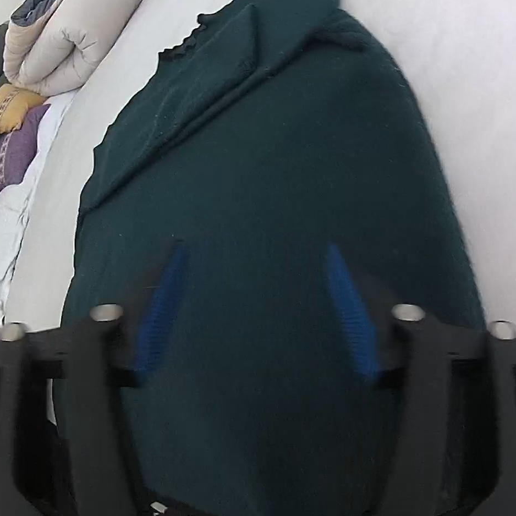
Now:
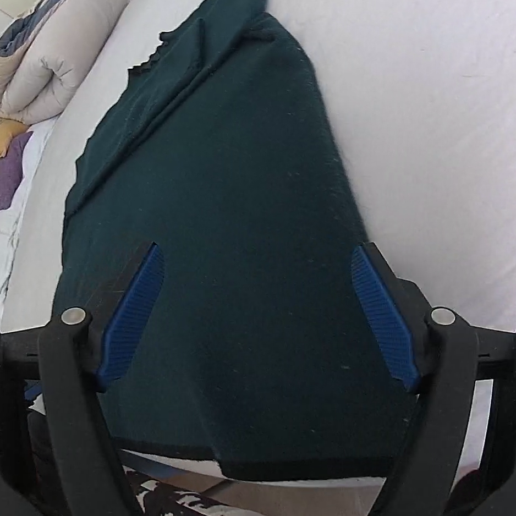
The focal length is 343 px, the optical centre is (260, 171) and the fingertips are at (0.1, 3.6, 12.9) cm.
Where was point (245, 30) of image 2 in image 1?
[318, 30]
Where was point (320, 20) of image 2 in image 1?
[422, 35]
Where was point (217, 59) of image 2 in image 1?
[278, 60]
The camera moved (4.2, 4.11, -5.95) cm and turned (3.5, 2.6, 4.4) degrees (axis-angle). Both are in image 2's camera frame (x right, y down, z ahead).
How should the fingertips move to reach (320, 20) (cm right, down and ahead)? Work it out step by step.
Same point in image 1: (422, 35)
Lens distortion: too large to triangulate
Estimated depth ≈ 27.0 cm
Right of the camera ≈ 5.1 cm
Down from the camera ≈ -12.9 cm
Offset = (right, down, depth) - fingertips = (5.1, -12.9, 27.0) - (0.1, 3.6, 12.9) = (5.0, -16.5, 14.1) cm
Between the fingers? no
